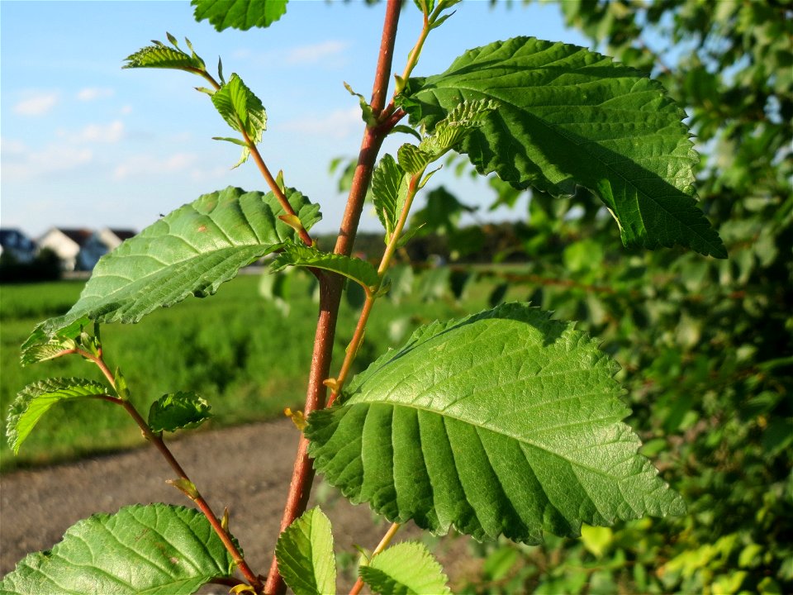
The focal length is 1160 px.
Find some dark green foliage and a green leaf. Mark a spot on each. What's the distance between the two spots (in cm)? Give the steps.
Dark green foliage: at (576, 134), depth: about 30.4 cm
Green leaf: at (490, 432), depth: about 28.3 cm
Gap across the image: about 8.0 cm
Depth gap = 30.4 - 28.3 = 2.1 cm
Straight-line distance = sqrt(gap across the image^2 + depth gap^2) = sqrt(8.0^2 + 2.1^2) = 8.3 cm
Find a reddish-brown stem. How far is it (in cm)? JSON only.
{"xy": [374, 293], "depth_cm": 29.3}
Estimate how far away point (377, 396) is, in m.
0.294
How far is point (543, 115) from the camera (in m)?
0.306
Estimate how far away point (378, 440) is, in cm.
28.4
